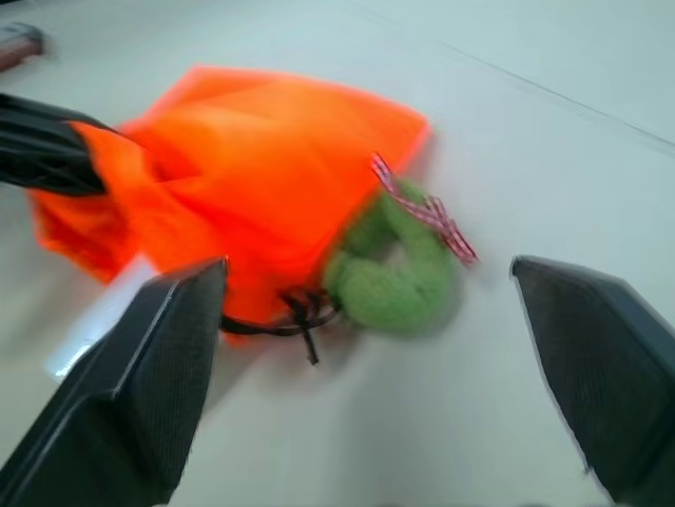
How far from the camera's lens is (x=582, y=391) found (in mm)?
74

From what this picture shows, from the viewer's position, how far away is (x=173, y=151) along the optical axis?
0.163m

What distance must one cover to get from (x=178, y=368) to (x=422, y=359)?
0.344 feet

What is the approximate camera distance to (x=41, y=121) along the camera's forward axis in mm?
155

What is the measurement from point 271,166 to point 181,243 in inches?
1.70

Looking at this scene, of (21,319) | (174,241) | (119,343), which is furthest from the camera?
(21,319)

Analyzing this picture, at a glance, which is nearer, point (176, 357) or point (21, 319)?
point (176, 357)

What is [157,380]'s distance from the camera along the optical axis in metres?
0.063

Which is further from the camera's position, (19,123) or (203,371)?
(19,123)

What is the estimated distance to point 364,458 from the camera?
13.2 centimetres

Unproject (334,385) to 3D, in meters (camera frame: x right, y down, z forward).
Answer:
(0.001, 0.048, 0.152)

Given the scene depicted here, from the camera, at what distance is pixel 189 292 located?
0.076 metres

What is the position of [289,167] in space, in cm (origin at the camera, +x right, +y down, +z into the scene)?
(-1.6, -3.2, 15.8)

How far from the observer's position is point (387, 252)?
17.5cm

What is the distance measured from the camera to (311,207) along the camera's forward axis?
0.159 metres

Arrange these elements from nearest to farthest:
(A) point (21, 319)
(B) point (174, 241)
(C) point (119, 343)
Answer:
1. (C) point (119, 343)
2. (B) point (174, 241)
3. (A) point (21, 319)

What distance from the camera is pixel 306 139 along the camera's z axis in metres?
0.167

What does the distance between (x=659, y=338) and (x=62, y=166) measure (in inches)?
7.14

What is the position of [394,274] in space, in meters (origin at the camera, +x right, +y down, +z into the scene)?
(0.024, 0.008, 0.161)

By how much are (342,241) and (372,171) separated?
0.036m

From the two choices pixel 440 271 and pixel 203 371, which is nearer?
pixel 203 371

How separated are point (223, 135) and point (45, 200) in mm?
80
